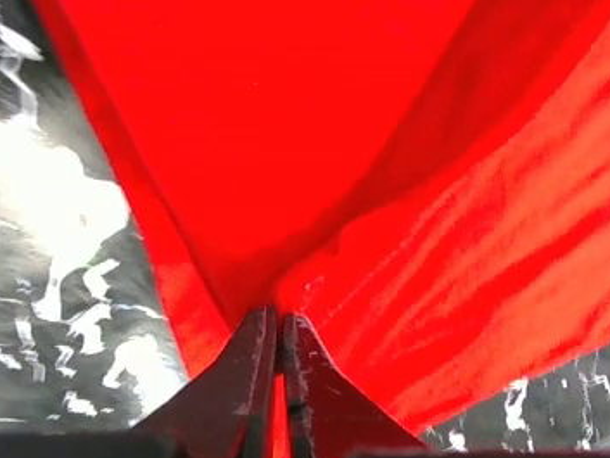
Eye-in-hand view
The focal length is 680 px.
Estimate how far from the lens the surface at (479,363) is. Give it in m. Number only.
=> 0.295
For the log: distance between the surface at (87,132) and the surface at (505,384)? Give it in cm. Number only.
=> 22.8
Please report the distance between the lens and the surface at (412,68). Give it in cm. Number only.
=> 20.3
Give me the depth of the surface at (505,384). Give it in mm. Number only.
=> 316
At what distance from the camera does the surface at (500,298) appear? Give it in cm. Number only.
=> 28.0
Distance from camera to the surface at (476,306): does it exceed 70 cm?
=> No.
